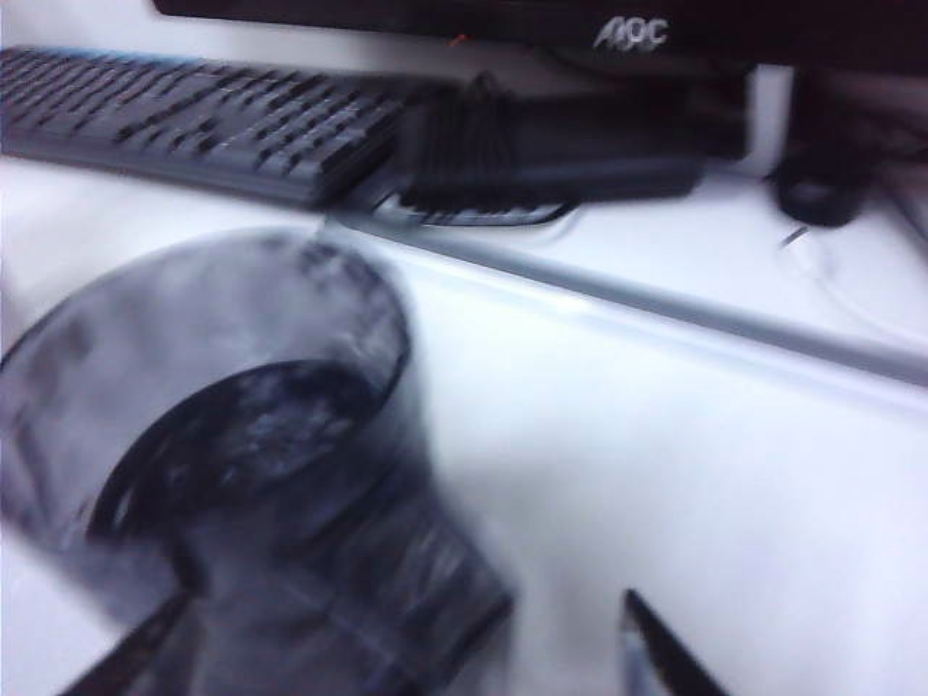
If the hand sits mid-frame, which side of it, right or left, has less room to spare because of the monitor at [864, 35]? Right.
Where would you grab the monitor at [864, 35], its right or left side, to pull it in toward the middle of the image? Left.
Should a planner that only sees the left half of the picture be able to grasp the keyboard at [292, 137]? Yes.
